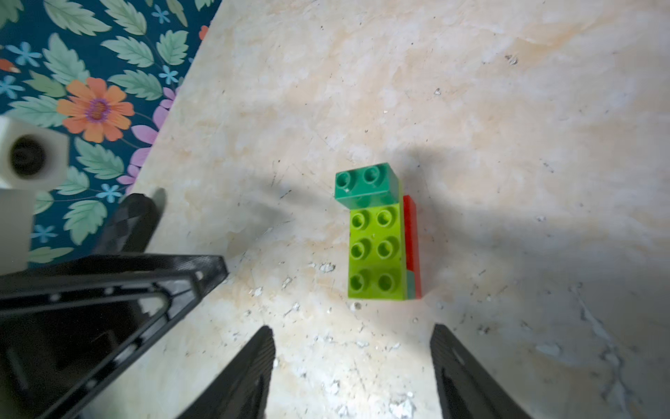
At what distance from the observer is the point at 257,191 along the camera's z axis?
0.263 metres

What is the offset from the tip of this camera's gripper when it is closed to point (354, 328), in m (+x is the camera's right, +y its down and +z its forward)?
(0.006, 0.034, 0.075)

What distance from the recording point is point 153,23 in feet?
1.521

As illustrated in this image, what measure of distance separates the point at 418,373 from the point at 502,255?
85 mm

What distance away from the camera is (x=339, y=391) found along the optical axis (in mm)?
163

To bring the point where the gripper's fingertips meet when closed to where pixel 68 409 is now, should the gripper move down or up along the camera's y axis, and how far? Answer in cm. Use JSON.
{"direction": "down", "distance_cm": 2.3}

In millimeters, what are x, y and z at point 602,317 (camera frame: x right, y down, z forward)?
(127, 53, 116)

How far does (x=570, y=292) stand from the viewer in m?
0.124

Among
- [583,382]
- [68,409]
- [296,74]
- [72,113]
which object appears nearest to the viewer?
[68,409]

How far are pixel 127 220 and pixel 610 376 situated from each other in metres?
0.486

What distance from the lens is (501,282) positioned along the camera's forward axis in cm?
13.9

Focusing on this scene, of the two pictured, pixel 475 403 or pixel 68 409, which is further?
pixel 68 409

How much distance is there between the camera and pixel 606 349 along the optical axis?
113mm

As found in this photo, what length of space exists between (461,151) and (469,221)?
0.050 m

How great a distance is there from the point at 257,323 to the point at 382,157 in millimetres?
176

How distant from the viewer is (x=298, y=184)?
0.237 m

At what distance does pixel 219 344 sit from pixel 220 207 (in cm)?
14.0

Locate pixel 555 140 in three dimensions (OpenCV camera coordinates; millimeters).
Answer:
(131, -37, 147)

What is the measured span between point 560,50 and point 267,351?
0.797 ft

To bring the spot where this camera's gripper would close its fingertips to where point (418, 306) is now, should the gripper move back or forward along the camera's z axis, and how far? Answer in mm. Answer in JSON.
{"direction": "forward", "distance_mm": 60}

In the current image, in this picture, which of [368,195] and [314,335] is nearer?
[368,195]

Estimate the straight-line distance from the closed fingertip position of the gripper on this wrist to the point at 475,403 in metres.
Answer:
0.047

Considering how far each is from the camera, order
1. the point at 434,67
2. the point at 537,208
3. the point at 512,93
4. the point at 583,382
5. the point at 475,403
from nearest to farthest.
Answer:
the point at 475,403 < the point at 583,382 < the point at 537,208 < the point at 512,93 < the point at 434,67

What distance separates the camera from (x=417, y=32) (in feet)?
0.730

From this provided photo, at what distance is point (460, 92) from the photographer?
18.5cm

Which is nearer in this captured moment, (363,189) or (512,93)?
(363,189)

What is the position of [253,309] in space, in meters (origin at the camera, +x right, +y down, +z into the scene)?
(-0.085, 0.091, 0.217)
